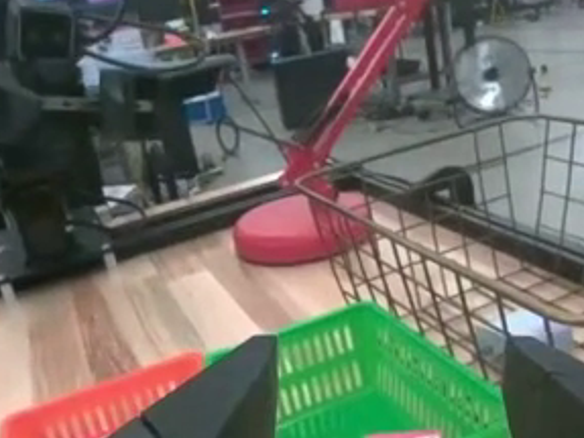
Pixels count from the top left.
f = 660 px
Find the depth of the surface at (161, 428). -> 2.8 in
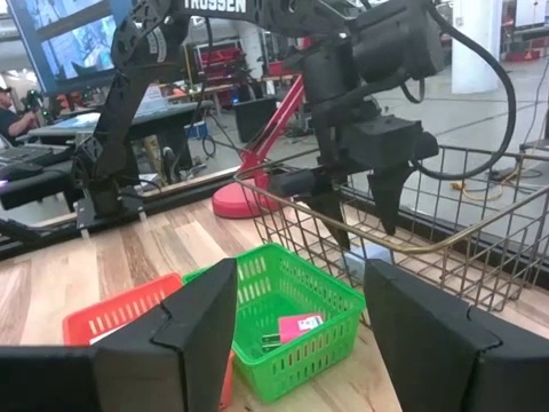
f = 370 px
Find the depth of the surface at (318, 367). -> 11.9 in
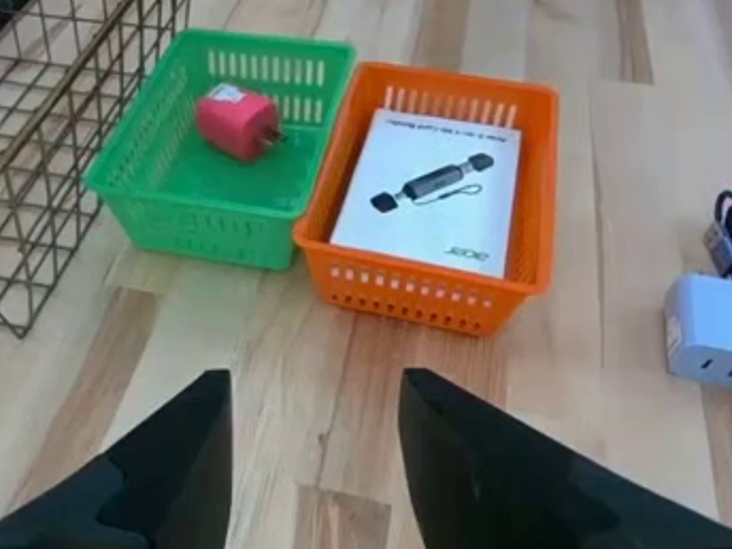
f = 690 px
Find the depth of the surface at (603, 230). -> 16.7 in
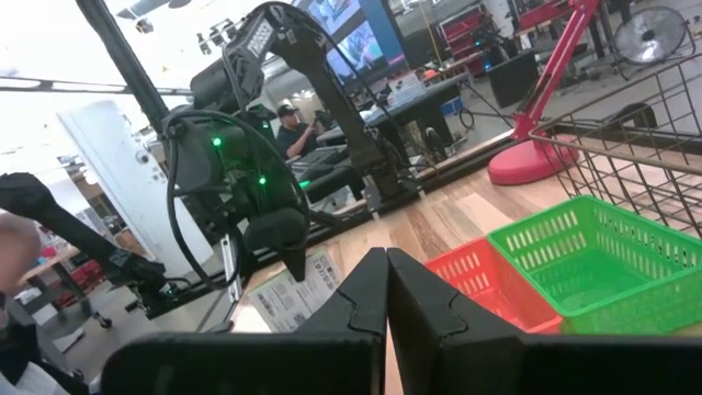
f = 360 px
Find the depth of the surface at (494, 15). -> 160.4 in
